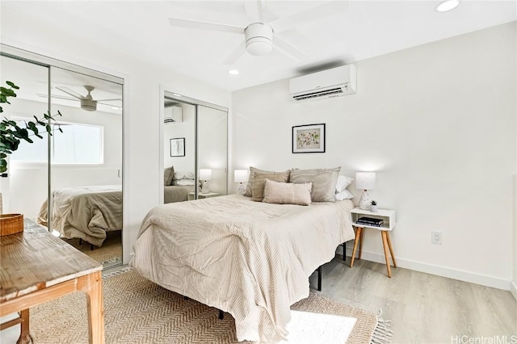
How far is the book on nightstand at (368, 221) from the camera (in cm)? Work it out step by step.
Edges: (357, 219), (383, 223)
Physical span ≈ 30.4 cm
Span in the image = √((383 - 357)² + (223 - 219)²) = 26 px
Focal length ≈ 250 px
Distance = focal length × physical span / span in the image = 250 × 30.4 / 26 = 292.3 cm
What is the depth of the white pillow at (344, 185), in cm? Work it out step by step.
Edges: (340, 174), (340, 192)
Physical span ≈ 22.0 cm
Span in the image = 192 - 174 = 18 px
Distance = focal length × physical span / span in the image = 250 × 22.0 / 18 = 305.6 cm
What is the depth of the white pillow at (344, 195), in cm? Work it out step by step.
Edges: (335, 198), (353, 195)
Physical span ≈ 22.2 cm
Span in the image = √((353 - 335)² + (198 - 195)²) = 18 px
Distance = focal length × physical span / span in the image = 250 × 22.2 / 18 = 308.3 cm
